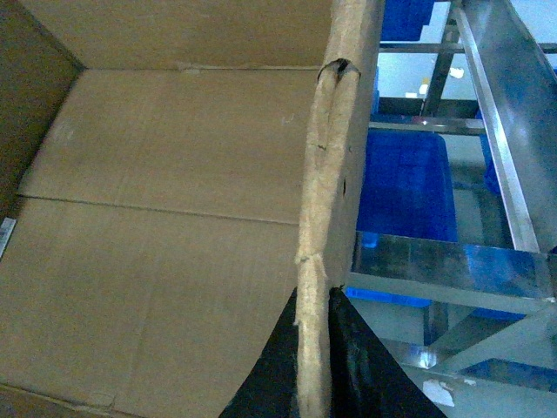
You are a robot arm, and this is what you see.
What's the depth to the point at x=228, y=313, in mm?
244 mm
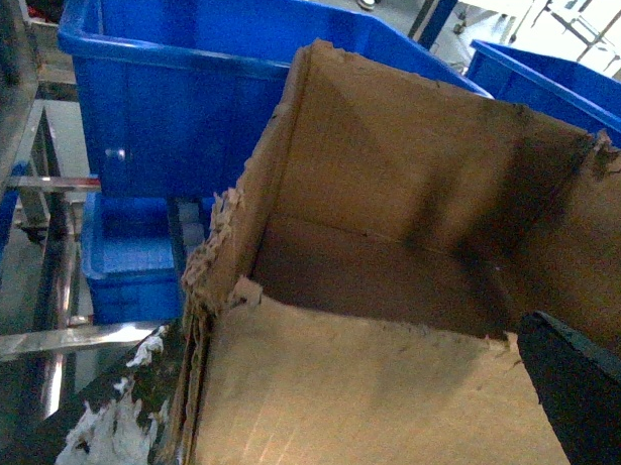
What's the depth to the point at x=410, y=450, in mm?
166 mm
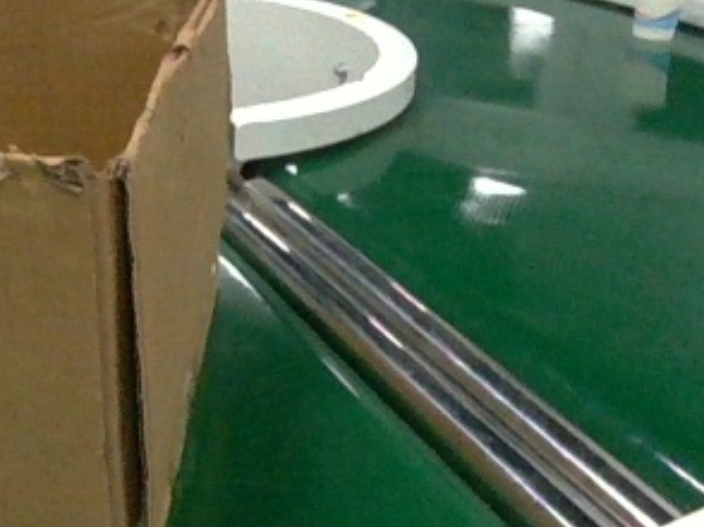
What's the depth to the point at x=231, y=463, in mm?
473 mm
